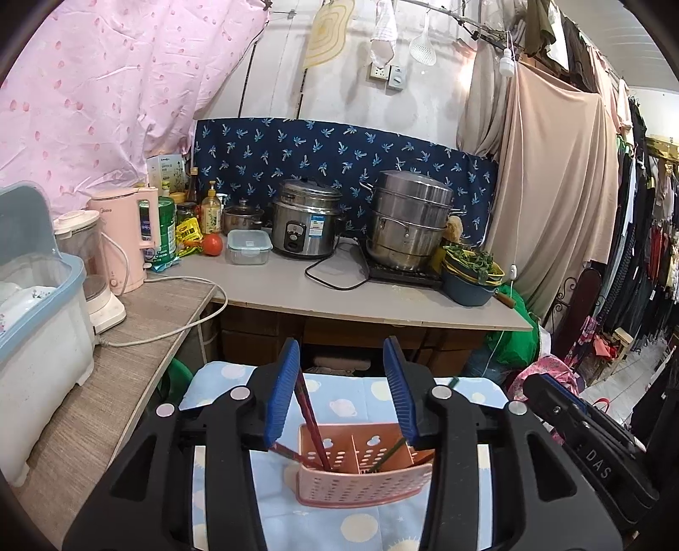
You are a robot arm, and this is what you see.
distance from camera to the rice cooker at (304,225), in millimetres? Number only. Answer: 866
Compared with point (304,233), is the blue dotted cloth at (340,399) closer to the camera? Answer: yep
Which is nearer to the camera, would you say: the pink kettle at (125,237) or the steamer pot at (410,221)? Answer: pink kettle
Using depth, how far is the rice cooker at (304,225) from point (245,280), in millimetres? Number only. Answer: 277
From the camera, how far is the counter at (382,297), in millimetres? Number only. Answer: 789
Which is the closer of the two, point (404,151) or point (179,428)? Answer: point (179,428)
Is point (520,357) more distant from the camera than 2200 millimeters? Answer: nope
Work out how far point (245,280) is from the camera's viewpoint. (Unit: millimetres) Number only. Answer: 727
